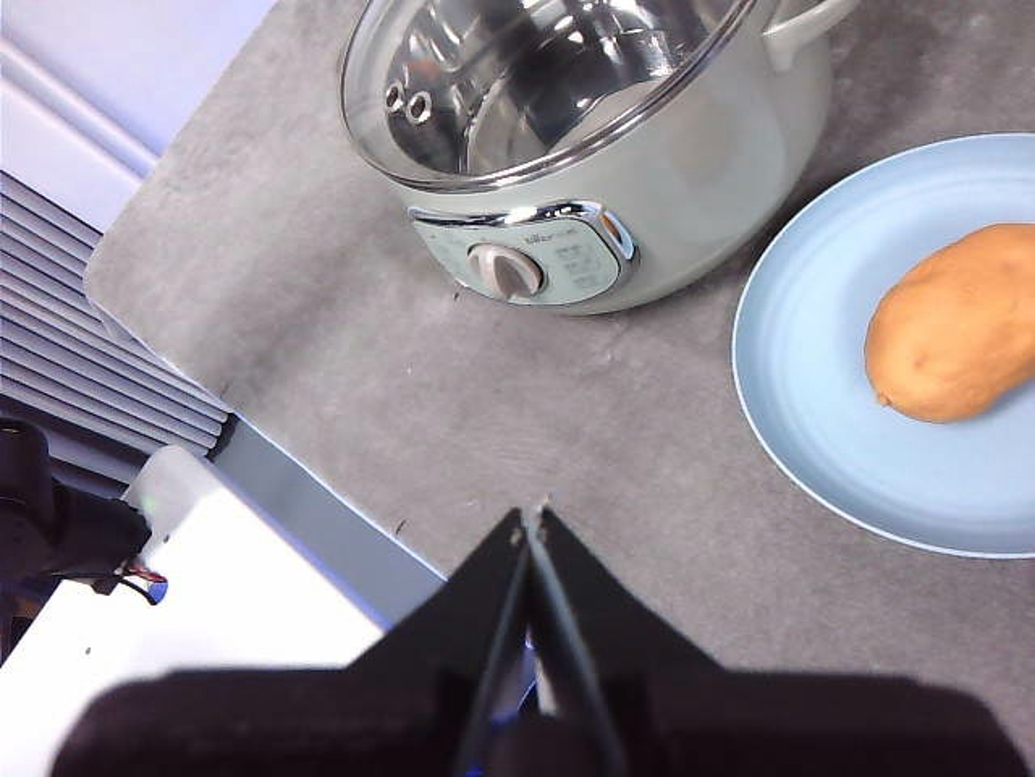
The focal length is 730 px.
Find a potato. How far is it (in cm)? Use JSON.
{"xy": [950, 339], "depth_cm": 28.6}
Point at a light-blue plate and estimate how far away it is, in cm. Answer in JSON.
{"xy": [935, 486], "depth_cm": 31.3}
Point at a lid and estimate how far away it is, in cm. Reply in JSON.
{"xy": [469, 96], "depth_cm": 44.1}
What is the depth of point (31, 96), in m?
1.152
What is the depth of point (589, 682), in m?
0.079
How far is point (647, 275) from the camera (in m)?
0.371
